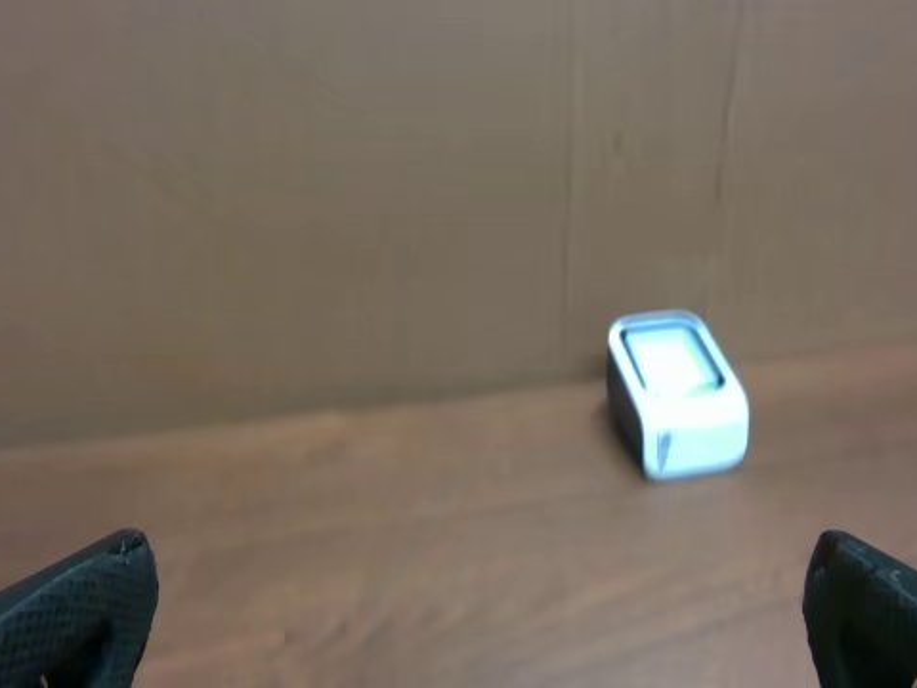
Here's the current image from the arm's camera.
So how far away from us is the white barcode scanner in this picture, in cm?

~49.3 centimetres.

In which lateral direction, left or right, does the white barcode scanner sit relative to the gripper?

Right.

